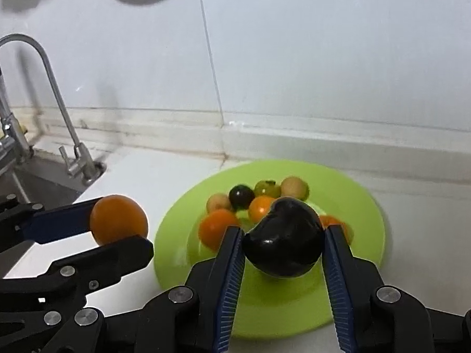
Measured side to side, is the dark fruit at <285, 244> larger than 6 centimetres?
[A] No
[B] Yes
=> [A]
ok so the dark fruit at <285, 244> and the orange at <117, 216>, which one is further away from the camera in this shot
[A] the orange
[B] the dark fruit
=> [A]
